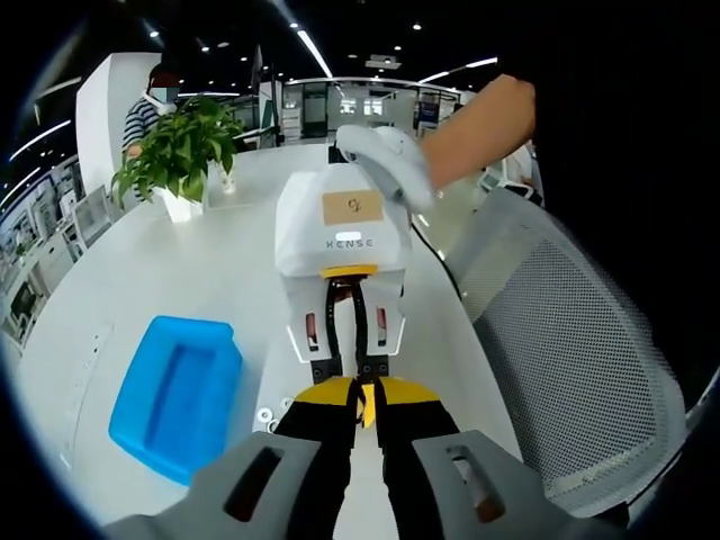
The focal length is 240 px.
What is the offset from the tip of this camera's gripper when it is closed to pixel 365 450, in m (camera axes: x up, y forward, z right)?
(-0.099, 0.049, -0.003)

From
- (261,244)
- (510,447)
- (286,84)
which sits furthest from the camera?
(286,84)

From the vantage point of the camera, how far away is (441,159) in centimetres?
20.3

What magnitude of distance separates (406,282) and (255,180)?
730 millimetres

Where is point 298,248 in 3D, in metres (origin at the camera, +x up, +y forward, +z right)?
(0.009, 0.096, -0.027)

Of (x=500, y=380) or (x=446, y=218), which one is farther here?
(x=446, y=218)

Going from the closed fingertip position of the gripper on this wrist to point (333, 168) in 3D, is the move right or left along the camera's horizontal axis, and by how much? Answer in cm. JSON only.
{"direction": "left", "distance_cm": 1.8}

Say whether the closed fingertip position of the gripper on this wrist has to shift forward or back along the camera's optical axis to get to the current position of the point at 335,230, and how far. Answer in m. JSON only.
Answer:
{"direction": "back", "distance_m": 0.022}

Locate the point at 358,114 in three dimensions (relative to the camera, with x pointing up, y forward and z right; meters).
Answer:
(3.902, 5.015, -0.157)

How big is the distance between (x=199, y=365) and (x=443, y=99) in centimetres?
668.5

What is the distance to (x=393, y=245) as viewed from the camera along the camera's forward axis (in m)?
0.099

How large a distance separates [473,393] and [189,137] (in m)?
0.661

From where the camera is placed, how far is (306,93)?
4.565m

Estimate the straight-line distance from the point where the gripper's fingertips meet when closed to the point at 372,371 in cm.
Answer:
4.4

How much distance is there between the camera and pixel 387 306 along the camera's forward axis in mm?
162

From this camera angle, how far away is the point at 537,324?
0.716 feet

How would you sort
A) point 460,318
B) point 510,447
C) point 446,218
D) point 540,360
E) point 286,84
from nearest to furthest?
point 510,447
point 540,360
point 460,318
point 446,218
point 286,84

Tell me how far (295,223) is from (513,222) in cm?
29.8

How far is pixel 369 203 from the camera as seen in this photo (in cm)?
9.7

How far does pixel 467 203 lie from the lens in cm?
278.9

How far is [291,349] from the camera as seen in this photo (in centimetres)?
24.9

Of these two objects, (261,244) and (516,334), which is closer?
(516,334)

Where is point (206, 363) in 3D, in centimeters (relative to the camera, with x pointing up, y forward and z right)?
(-10.8, 21.6, -18.3)

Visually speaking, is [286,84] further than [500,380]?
Yes

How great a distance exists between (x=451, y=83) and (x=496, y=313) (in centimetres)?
660.5

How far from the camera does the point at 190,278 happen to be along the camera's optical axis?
33.4 centimetres

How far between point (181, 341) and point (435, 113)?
6.544 m
